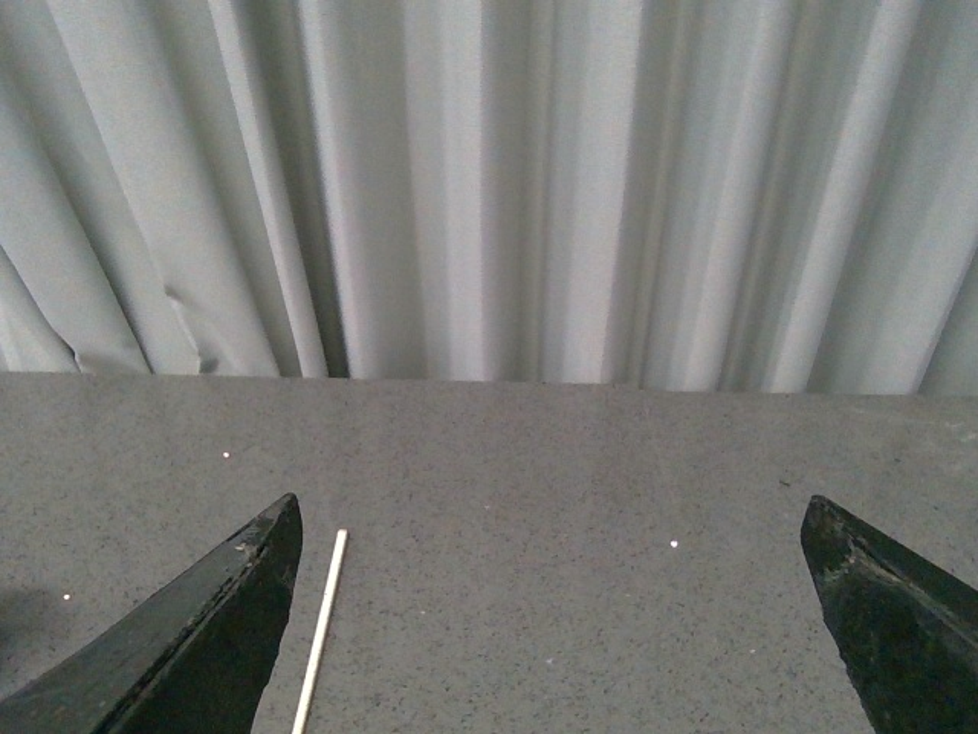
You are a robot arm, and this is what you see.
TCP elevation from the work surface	28.8 cm
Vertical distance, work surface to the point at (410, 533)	0.0 cm
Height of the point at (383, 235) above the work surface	16.0 cm
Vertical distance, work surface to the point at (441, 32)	34.7 cm
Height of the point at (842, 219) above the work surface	18.9 cm
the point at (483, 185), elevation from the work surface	21.6 cm
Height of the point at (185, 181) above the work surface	22.5 cm
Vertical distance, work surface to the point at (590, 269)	12.6 cm
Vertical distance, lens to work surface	35.8 cm
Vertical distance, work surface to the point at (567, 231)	16.3 cm
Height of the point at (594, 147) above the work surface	25.1 cm
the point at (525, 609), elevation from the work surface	0.0 cm
